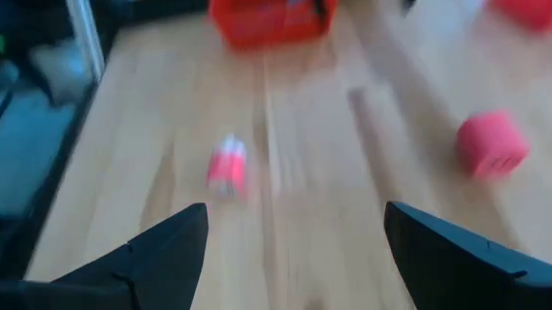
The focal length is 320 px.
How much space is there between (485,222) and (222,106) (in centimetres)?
27.2

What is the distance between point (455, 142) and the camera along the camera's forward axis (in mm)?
280

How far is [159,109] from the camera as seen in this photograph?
1.226 feet

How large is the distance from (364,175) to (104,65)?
1.294 feet

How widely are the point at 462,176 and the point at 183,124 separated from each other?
0.913ft

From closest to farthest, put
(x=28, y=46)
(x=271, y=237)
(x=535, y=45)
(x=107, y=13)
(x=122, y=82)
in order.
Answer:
(x=271, y=237), (x=535, y=45), (x=122, y=82), (x=107, y=13), (x=28, y=46)

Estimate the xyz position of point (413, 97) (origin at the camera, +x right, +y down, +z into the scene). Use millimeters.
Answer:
(139, -58, 318)

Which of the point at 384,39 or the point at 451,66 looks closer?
the point at 451,66

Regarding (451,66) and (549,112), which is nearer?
(549,112)

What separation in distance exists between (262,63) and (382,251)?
0.854ft

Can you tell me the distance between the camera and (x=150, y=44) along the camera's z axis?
0.462 metres

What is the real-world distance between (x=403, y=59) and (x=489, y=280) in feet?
1.093

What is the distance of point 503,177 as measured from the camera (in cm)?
25.3

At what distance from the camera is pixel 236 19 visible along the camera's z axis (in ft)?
1.180

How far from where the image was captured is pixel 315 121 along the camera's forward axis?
32.2 centimetres

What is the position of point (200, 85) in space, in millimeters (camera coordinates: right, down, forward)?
(-93, -85, 386)

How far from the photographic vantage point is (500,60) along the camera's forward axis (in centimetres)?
32.8

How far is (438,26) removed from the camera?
0.375 m

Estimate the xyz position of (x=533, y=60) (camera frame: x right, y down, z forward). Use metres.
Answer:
(0.261, -0.096, 0.320)

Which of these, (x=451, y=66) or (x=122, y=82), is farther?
(x=122, y=82)

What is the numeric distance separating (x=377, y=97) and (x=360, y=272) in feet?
0.591

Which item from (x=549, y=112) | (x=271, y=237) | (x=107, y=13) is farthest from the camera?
(x=107, y=13)

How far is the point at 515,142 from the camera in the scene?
9.14 inches
